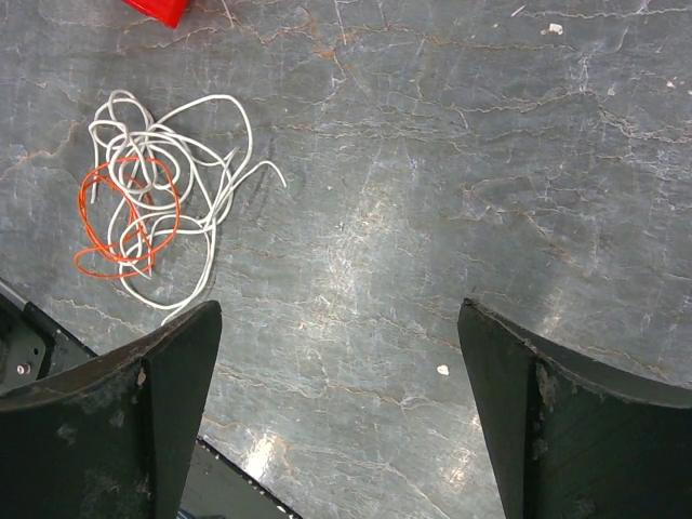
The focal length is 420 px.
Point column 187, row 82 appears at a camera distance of 31.4 centimetres.
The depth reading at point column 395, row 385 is 27.0 centimetres.
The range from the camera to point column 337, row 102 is 27.3 centimetres.
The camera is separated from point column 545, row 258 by 23.5 centimetres.
